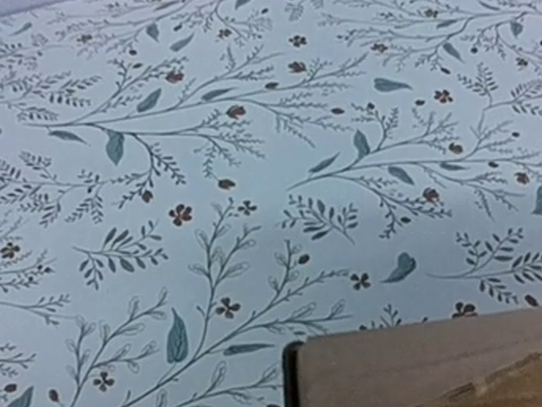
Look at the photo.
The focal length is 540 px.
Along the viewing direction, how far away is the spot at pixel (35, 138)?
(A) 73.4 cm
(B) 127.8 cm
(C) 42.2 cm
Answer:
C
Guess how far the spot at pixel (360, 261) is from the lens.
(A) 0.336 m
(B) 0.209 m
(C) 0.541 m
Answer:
A
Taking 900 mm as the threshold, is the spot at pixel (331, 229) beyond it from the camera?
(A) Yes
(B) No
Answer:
B
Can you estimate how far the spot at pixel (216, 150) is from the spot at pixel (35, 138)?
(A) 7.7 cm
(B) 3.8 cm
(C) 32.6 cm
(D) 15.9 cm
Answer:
D
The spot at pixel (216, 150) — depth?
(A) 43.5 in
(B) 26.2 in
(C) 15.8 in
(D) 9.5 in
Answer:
C
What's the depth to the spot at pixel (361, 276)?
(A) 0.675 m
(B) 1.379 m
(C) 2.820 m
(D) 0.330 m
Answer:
D
